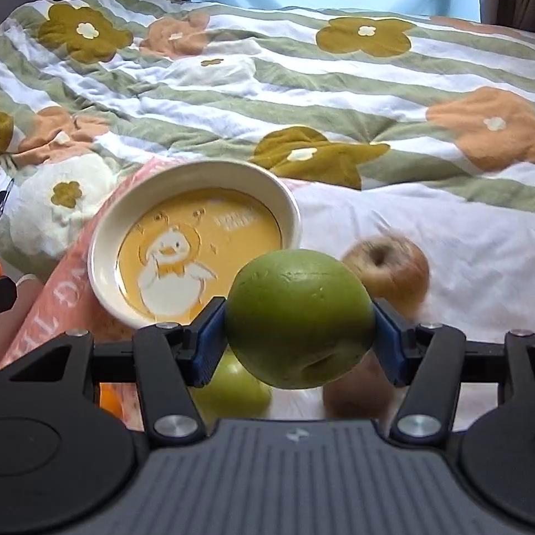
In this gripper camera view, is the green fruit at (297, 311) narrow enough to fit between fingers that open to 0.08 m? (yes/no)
yes
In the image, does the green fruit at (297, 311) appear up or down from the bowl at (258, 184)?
down
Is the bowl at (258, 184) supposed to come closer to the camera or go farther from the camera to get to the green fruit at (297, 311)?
closer
